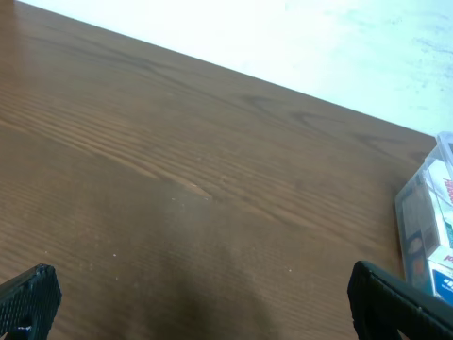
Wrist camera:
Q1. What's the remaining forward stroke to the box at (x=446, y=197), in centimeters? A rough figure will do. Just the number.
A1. 20

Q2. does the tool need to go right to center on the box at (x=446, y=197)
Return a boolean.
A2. True

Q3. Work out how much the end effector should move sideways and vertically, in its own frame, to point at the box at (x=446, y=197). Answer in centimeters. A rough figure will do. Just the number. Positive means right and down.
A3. (26, 9)

